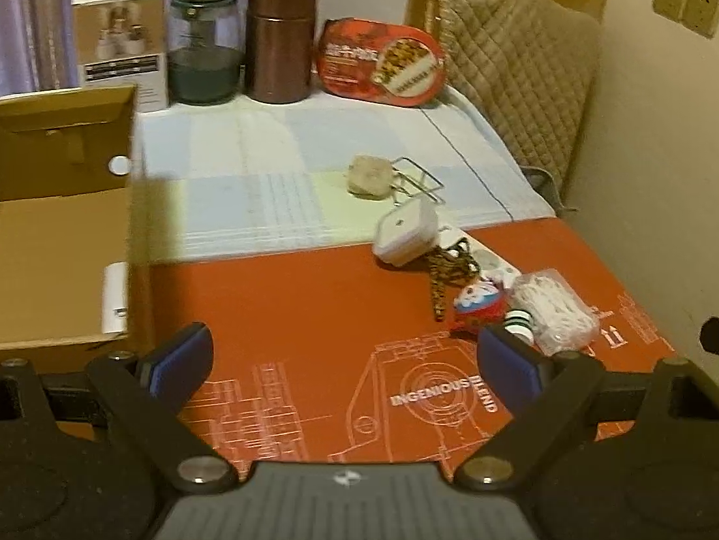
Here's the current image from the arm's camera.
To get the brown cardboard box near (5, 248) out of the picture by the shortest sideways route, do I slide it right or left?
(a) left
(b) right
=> (a)
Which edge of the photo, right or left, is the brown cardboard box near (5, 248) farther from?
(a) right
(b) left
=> (a)
